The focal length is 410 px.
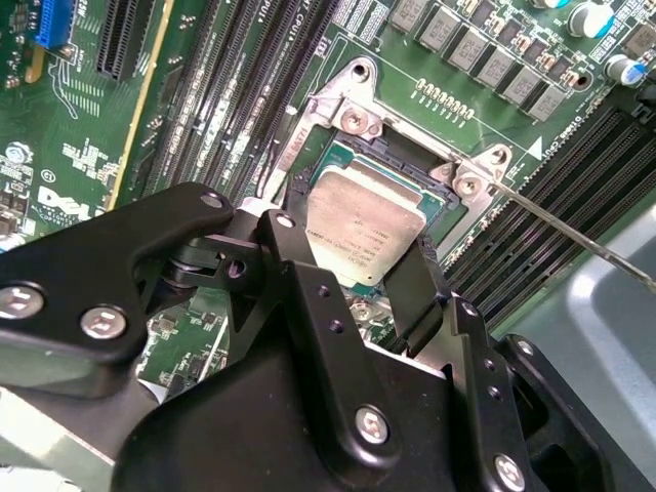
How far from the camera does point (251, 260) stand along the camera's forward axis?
10.8cm

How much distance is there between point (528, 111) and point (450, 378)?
8.6 cm

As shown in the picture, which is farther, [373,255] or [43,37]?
[373,255]

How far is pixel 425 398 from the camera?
0.275ft

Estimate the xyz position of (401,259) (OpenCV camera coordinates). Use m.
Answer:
(0.028, 0.006, 0.153)

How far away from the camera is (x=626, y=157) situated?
0.449 feet

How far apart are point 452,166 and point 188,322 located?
136 millimetres

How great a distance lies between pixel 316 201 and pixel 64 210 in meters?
0.101

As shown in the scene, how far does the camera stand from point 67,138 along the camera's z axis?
0.463 feet

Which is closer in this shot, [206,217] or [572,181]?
[206,217]

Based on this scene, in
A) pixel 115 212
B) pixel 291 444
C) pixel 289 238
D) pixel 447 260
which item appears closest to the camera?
pixel 291 444

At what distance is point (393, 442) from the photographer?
0.205 feet

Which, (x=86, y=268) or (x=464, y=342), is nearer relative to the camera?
(x=86, y=268)

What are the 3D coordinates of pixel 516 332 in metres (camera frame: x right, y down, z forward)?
(0.086, 0.041, 0.182)

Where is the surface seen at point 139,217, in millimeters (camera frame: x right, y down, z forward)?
(-41, -5, 89)

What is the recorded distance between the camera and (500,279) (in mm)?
169

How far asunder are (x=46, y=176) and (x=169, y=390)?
123 millimetres

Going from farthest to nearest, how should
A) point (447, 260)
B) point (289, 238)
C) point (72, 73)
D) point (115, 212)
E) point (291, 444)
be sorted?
point (447, 260), point (72, 73), point (289, 238), point (115, 212), point (291, 444)

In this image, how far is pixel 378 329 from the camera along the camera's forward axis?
0.189 m

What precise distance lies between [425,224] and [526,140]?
0.044m

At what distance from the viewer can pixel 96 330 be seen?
0.061 meters

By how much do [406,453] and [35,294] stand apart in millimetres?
65

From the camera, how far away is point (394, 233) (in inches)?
5.77
